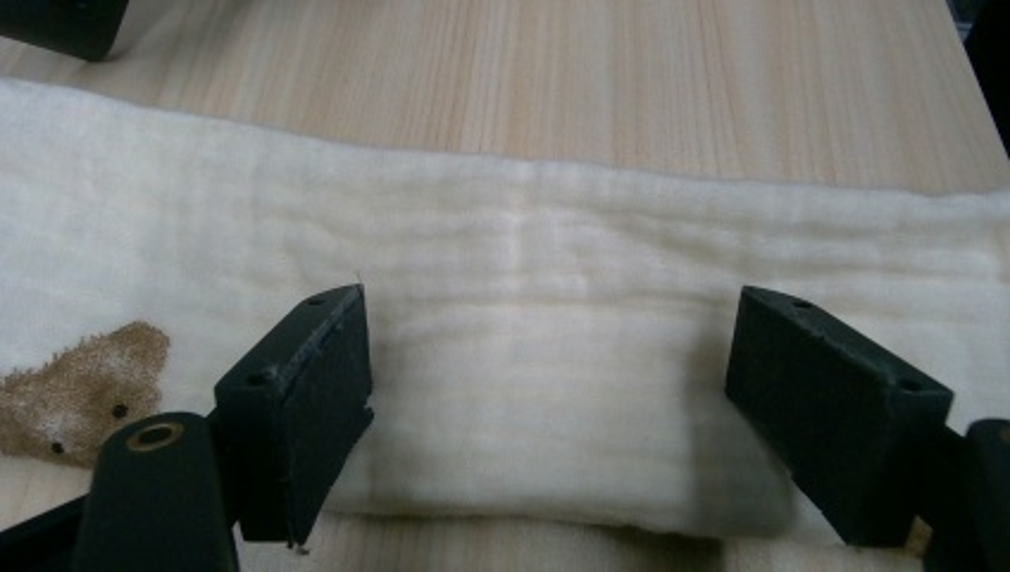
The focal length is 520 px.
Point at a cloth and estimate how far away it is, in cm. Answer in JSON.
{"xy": [551, 272], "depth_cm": 11.9}
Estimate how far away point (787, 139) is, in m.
0.14
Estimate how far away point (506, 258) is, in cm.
12.0
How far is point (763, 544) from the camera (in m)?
0.10
